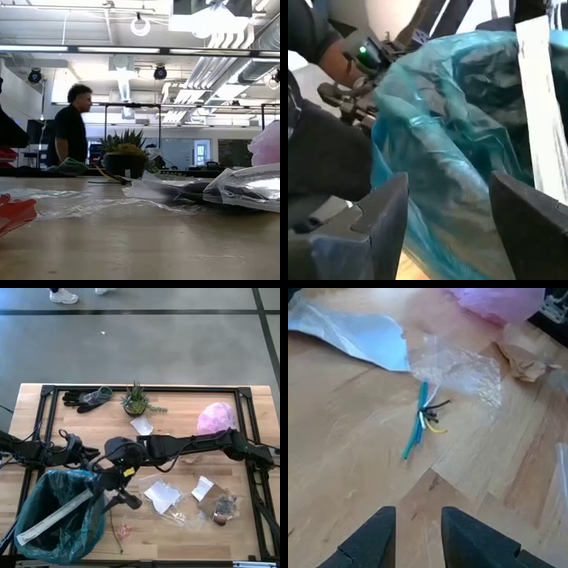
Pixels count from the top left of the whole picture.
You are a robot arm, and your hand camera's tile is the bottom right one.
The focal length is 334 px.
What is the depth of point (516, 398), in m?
0.36
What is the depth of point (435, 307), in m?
0.44
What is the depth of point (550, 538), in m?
0.23
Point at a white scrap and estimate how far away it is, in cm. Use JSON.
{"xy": [363, 334], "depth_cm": 29.5}
